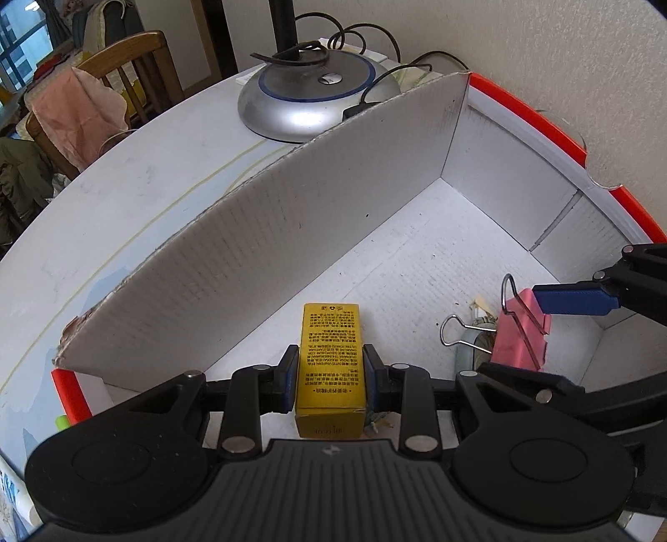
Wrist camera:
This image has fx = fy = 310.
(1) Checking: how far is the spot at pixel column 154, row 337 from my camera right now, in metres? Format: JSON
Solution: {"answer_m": 0.128}
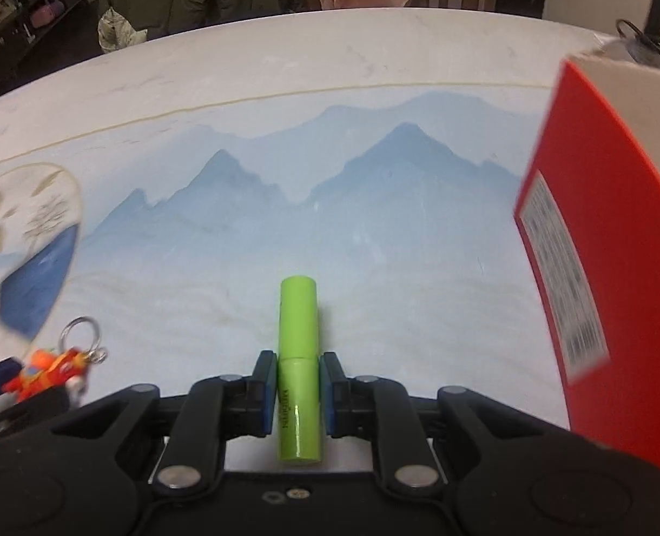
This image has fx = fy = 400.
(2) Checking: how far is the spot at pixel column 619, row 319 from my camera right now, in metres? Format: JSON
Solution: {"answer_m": 0.129}
